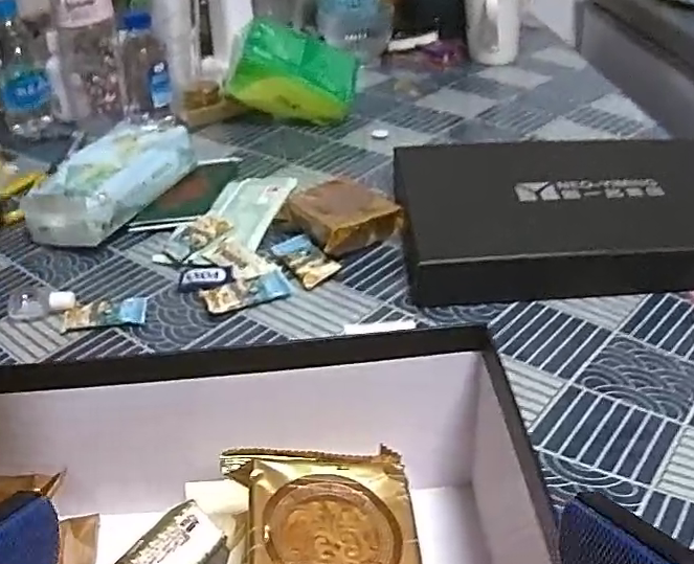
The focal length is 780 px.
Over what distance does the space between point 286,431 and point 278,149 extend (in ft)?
1.611

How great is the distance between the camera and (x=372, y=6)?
3.431 feet

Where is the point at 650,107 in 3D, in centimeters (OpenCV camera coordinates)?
(45.0, -26.0, 108.2)

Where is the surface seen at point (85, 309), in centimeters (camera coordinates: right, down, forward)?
(-20.0, 2.0, 57.8)

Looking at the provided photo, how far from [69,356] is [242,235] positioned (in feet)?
0.593

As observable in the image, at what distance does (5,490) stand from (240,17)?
0.797m

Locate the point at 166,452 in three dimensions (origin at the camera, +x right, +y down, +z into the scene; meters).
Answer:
(-0.090, 0.086, 0.381)

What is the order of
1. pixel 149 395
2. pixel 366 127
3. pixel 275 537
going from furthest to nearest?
pixel 366 127 > pixel 149 395 > pixel 275 537

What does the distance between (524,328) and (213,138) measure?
459mm

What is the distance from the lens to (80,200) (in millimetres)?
631

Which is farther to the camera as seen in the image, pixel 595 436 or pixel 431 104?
pixel 431 104

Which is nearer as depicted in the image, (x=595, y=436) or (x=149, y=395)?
(x=149, y=395)

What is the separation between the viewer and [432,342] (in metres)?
0.367

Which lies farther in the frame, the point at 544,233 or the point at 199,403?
the point at 544,233

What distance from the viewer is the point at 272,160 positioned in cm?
79.6

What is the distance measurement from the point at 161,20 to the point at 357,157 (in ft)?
1.043

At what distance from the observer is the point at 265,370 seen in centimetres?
36.2

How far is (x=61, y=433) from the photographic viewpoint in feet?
1.207

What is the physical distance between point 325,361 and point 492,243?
0.802ft

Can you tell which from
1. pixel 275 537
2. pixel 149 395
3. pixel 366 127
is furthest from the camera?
pixel 366 127

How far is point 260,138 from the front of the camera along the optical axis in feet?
2.773

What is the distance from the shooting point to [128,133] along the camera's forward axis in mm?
710

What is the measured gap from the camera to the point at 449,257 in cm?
55.7
